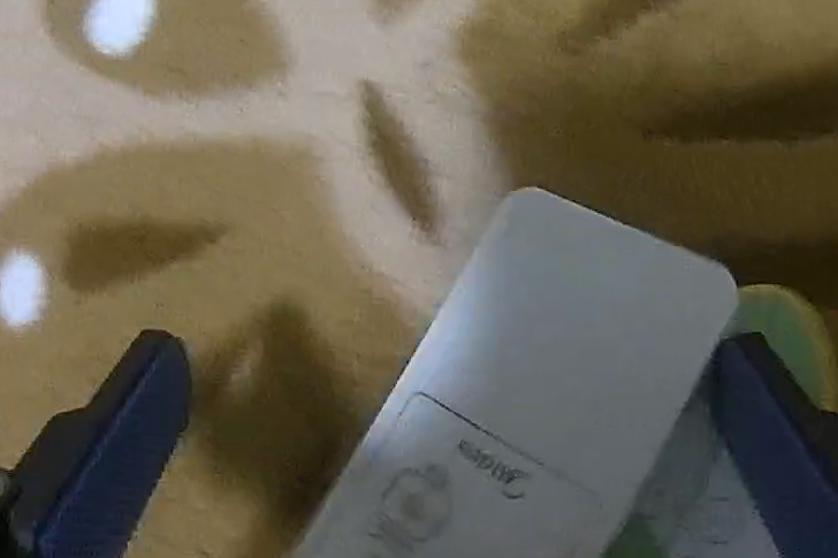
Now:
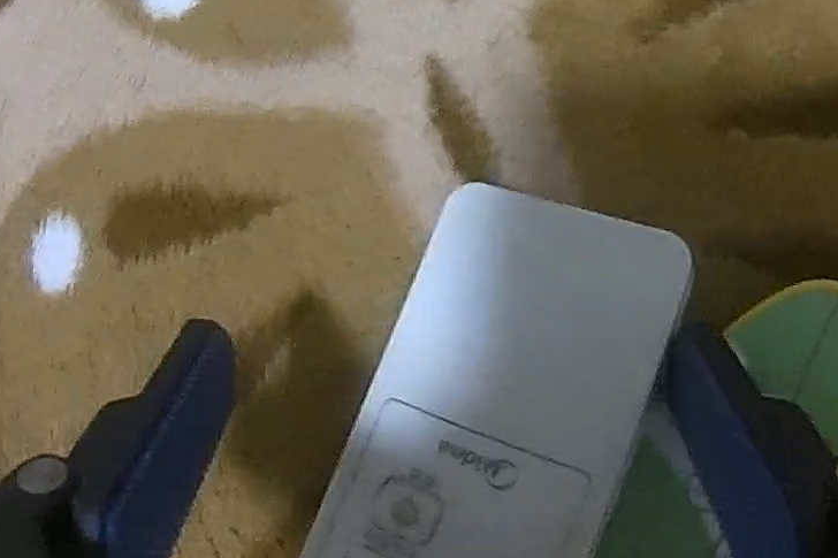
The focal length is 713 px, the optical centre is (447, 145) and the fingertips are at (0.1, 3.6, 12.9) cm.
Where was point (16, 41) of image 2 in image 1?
out of view
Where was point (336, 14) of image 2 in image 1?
[274, 43]
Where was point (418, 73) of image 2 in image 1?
[354, 98]
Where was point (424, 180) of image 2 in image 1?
[362, 203]
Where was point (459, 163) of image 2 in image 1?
[396, 185]
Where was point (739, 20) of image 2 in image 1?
[668, 27]
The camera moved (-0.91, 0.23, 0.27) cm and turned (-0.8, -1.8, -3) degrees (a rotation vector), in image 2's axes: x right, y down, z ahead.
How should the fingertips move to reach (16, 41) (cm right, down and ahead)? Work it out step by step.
In image 1: out of view, so can't triangulate
Depth ~ 19.6 cm
Right of the camera ~ -13.8 cm
Down from the camera ~ -3.3 cm
From the fingertips = (right, down, depth) - fingertips = (-13.8, -3.3, 19.6) - (0.1, 3.6, 12.9) = (-13.9, -6.9, 6.7) cm
Is that point where the fingertips would close? no
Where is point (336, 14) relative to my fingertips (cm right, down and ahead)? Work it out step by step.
In image 1: (274, 43)
Lens distortion: too large to triangulate
Depth ~ 17.1 cm
Right of the camera = (x - centre x) * depth / focal length = (336 - 447) * 17.1 / 713 = -2.7 cm
Down from the camera = (y - centre y) * depth / focal length = (14 - 145) * 17.1 / 713 = -3.1 cm
From the fingertips = (right, down, depth) - fingertips = (-2.7, -3.1, 17.1) - (0.1, 3.6, 12.9) = (-2.8, -6.7, 4.2) cm
Is that point where the fingertips would close? no
